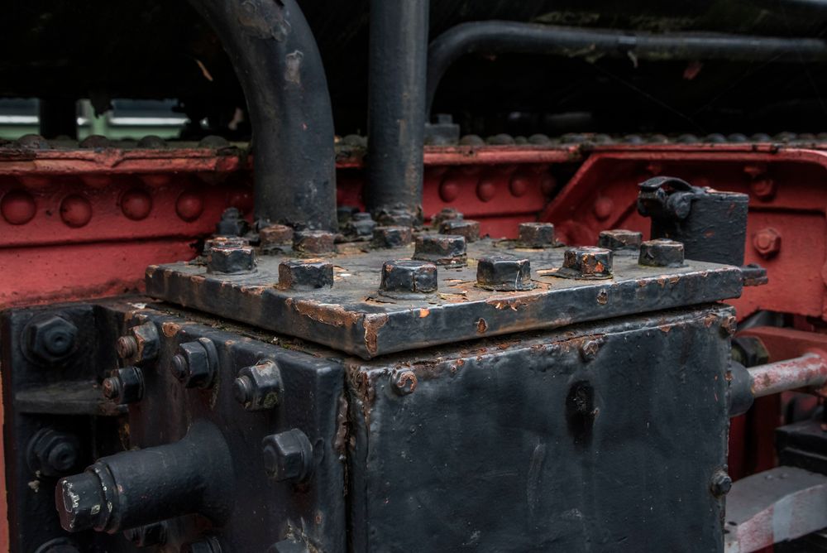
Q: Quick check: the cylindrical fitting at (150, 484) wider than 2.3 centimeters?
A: yes
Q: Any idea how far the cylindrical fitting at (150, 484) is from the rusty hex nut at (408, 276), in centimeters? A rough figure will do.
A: 24 centimeters
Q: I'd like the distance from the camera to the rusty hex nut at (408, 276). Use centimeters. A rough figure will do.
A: 96 centimeters
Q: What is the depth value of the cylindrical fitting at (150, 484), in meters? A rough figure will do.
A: 0.98 meters
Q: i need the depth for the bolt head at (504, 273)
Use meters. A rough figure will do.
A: 0.99 meters
